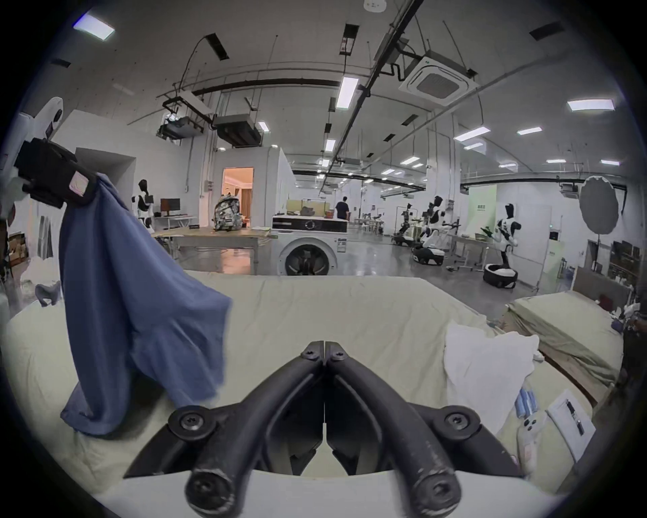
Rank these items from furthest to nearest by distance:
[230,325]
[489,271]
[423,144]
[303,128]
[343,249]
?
1. [303,128]
2. [423,144]
3. [489,271]
4. [343,249]
5. [230,325]

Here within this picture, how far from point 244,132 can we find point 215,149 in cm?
174.5

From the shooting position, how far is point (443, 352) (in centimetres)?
40.1

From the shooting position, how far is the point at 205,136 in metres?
4.511

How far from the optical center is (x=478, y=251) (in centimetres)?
413.4

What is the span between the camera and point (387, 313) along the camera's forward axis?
0.611 m

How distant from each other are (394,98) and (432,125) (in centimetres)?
167.8

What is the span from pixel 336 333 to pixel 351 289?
330mm

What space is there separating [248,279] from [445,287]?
9.401 feet

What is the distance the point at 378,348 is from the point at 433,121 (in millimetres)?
6696

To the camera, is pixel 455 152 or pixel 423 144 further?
pixel 423 144

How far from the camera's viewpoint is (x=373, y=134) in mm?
6923

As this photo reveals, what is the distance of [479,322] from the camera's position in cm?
52.3

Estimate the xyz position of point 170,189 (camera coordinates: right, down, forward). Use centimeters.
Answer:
(-456.9, -209.3, 427.9)

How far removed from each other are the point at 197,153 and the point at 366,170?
21.206ft

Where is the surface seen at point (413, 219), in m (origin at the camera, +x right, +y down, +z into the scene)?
(3.111, -1.366, 6.033)

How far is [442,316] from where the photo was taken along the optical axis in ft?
1.928

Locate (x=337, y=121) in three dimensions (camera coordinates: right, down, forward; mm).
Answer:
(590, -5608, 6542)

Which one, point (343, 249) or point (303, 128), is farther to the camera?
point (303, 128)

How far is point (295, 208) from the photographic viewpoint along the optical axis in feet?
24.280

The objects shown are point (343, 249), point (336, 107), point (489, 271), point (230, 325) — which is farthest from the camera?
point (336, 107)

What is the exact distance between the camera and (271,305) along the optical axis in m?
0.623

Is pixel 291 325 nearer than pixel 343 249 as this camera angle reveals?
Yes
